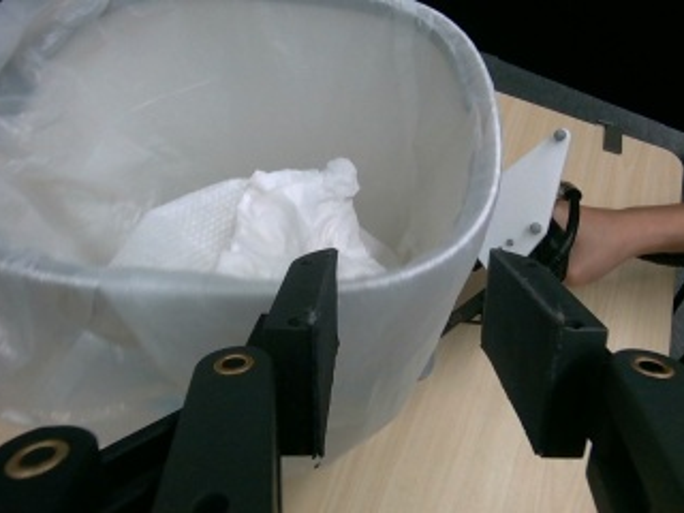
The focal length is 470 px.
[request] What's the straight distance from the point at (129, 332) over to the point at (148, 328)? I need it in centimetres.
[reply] 1.6 cm
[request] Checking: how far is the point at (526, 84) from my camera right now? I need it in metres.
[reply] 1.539 m
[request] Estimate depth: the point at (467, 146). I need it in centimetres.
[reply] 19.8 cm
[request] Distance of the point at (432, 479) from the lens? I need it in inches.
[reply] 13.1 in
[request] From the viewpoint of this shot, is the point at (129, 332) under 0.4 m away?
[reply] Yes
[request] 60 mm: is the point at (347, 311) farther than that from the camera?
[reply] Yes
